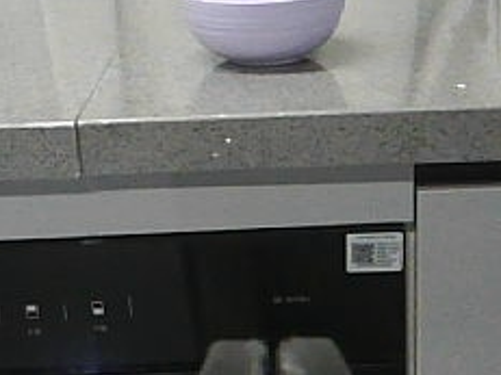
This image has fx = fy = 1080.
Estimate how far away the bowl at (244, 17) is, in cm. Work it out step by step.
True size: about 11.4 cm
Endpoints: (187, 17), (339, 17)
Apparent size = 339 - 187 = 152 px
Depth = focal length * true size / apparent size = 1080 * 11.4 / 152 = 81.0 cm
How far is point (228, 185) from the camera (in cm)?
74.4
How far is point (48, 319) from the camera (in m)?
0.78
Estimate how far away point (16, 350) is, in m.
0.79
